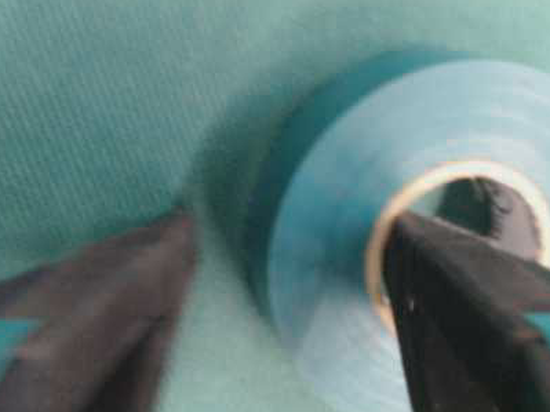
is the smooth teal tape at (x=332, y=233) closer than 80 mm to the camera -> no
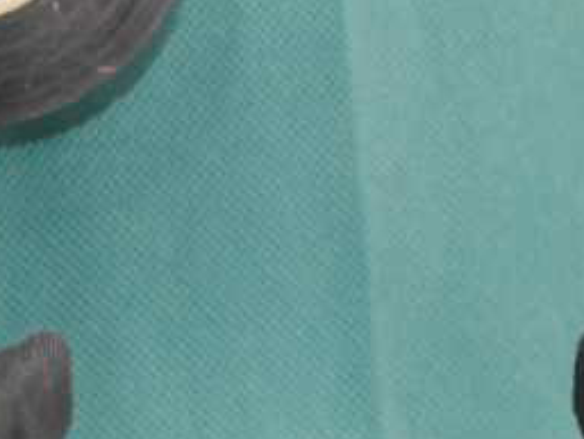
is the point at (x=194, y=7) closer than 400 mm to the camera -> yes
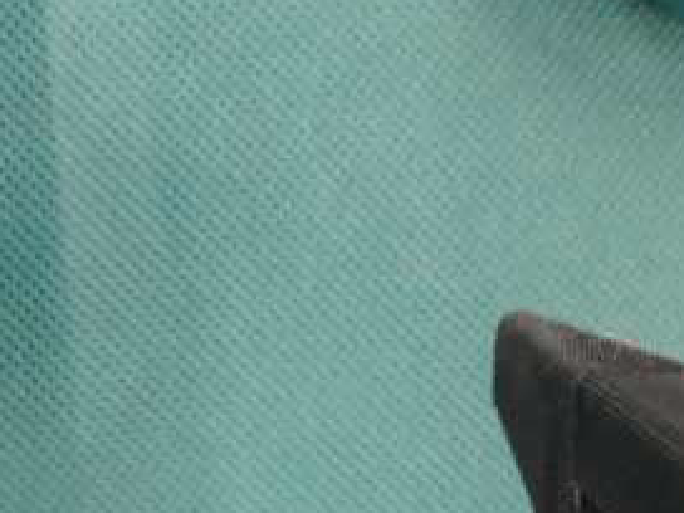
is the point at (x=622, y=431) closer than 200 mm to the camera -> yes
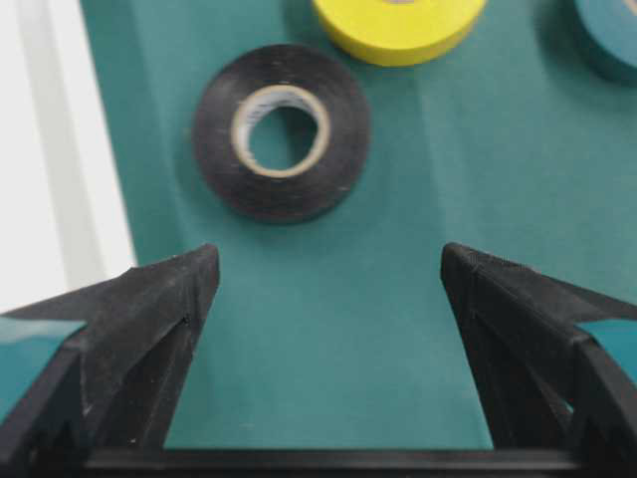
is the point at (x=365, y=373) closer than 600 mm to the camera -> yes
